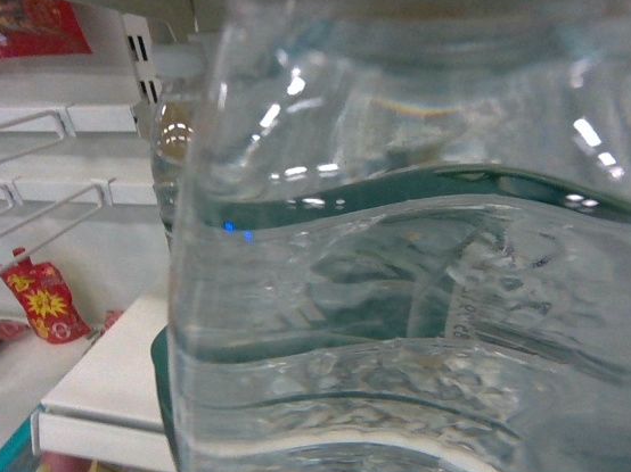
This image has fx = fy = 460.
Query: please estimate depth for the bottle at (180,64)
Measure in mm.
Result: 267 millimeters
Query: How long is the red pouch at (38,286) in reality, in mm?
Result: 152 millimeters
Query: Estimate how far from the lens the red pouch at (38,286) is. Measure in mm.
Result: 702 millimeters
